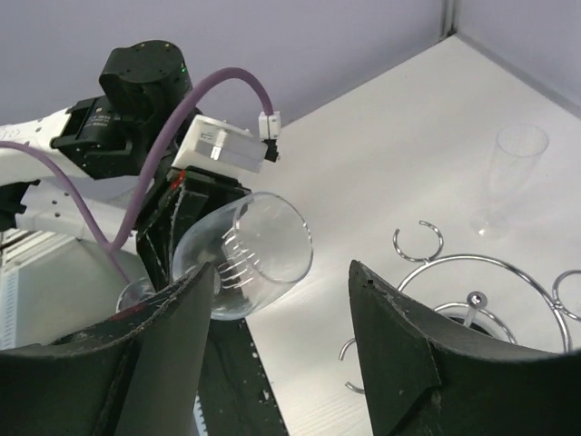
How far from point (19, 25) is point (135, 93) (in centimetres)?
43.5

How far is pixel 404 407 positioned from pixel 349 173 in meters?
0.66

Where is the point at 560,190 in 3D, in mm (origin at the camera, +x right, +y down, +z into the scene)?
(450, -51, 585)

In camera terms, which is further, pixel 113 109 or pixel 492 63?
pixel 492 63

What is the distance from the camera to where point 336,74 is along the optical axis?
0.86 meters

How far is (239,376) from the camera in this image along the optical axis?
1.881 feet

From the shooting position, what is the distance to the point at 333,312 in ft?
1.93

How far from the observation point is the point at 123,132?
337 mm

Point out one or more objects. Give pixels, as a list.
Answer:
- held glass (260, 254)

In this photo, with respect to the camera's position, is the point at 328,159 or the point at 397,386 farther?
the point at 328,159

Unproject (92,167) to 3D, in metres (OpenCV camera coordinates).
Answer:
(-0.203, -0.055, 0.361)

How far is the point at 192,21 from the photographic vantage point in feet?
2.12

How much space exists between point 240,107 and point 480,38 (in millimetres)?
575

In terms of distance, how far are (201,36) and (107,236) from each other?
419mm

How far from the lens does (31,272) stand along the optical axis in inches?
32.24

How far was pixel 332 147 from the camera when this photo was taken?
765 mm

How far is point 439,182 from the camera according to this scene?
655 millimetres
